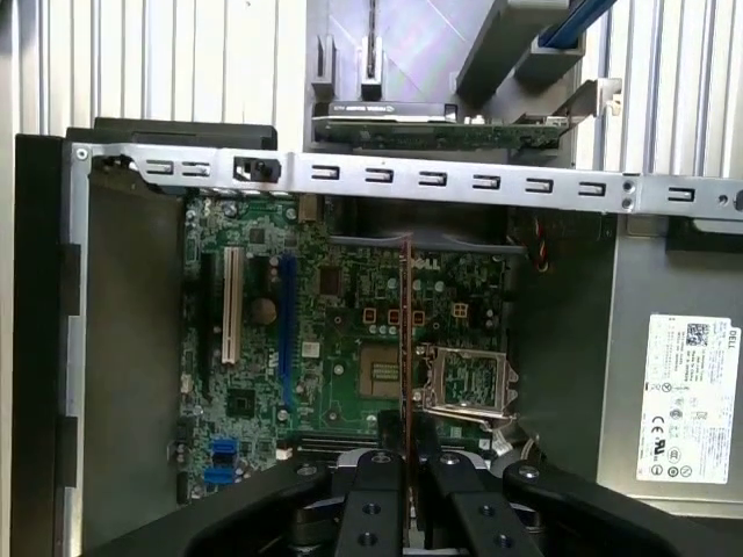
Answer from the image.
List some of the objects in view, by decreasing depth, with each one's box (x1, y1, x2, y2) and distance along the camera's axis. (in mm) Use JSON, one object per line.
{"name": "green expansion card", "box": [172, 197, 505, 504], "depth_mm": 348}
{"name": "green expansion card", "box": [313, 117, 569, 151], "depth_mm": 297}

